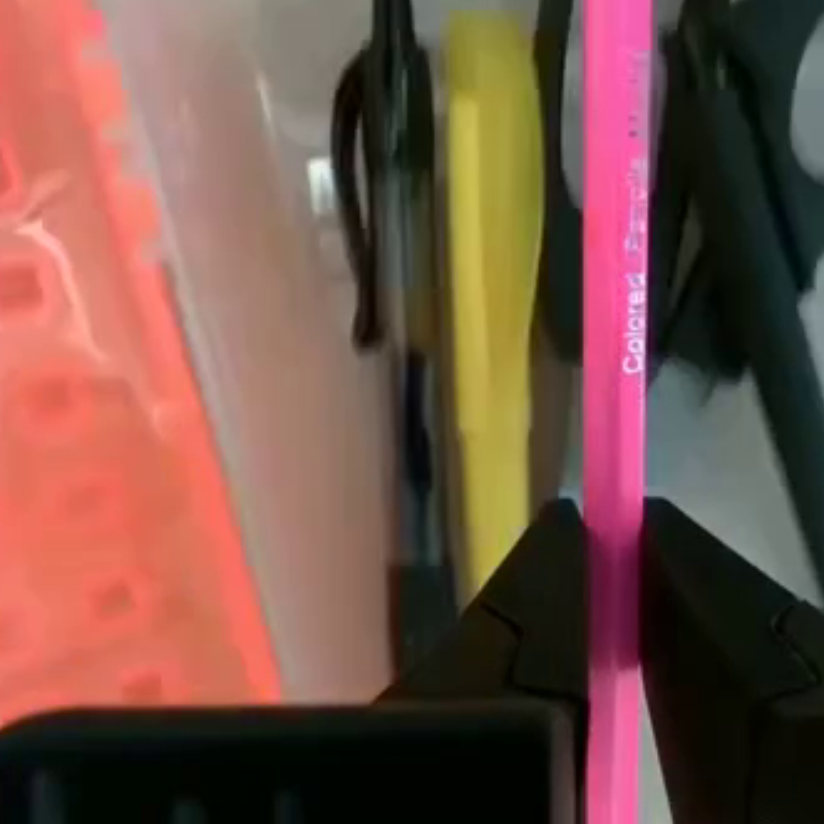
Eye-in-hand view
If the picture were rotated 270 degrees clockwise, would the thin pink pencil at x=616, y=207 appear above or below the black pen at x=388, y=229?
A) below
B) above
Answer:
B
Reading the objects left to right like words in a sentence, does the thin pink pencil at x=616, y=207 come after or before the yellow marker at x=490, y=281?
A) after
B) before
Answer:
A
